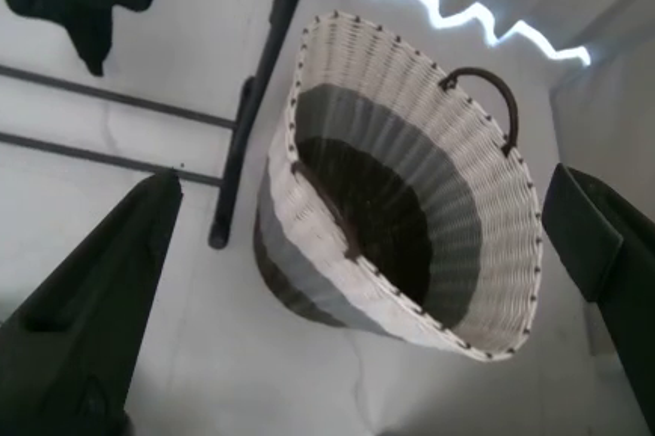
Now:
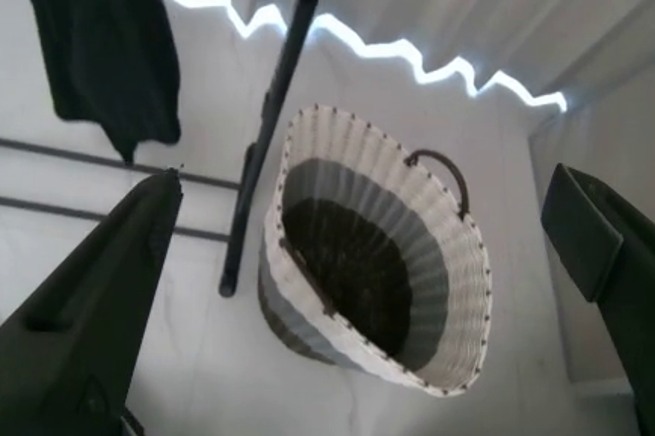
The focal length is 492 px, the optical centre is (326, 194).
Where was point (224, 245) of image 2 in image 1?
[215, 189]
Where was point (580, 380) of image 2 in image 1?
[601, 353]
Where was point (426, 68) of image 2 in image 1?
[442, 12]
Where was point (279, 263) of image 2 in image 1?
[289, 196]
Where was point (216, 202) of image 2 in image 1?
[207, 142]
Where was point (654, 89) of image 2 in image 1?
out of view
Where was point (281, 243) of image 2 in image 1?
[294, 168]
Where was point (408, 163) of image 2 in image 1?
[443, 87]
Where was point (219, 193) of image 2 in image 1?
[211, 132]
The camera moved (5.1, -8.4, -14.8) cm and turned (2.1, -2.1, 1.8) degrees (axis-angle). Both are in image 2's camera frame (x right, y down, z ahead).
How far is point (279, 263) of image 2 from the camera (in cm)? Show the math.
Match in image 1: (289, 196)
Lens distortion: small
Corrected for the turn = (289, 196) rotated by (-2.1, 2.1, -1.8) degrees = (307, 215)
Disparity in y = 215 - 263 = -48 px
Pixels from centre = 215 - 194 = 21 px
Depth = (focal length * move down - pixels from centre * move ahead) / disparity = (492 * (-8.4) - 21 * (-14.8)) / (-48) = (-4132.8 - (-310.8)) / (-48) = -3822 / (-48) = 79.6 cm
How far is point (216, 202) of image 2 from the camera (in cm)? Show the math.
Match in image 1: (207, 142)
Lens distortion: small
Corrected for the turn = (207, 142) rotated by (-2.1, 2.1, -1.8) degrees = (225, 164)
Disparity in y = 164 - 202 = -38 px
Pixels from centre = 164 - 194 = -30 px
Depth = (focal length * move down - pixels from centre * move ahead) / disparity = (492 * (-8.4) - (-30) * (-14.8)) / (-38) = (-4132.8 - 444) / (-38) = -4576.8 / (-38) = 120.4 cm
